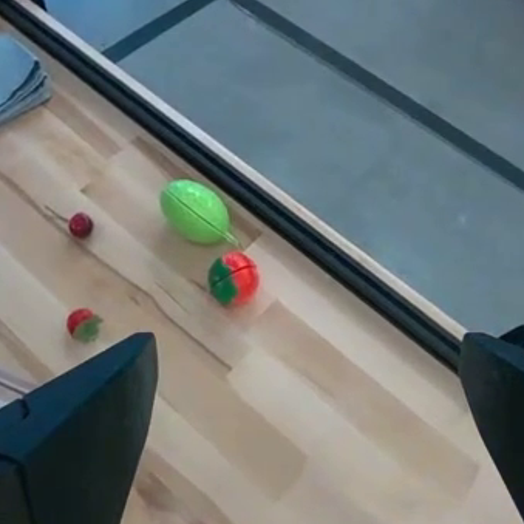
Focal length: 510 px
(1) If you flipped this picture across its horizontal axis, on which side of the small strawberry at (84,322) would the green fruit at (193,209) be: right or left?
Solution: Right.
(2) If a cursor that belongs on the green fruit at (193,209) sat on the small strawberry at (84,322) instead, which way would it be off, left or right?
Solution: Left.
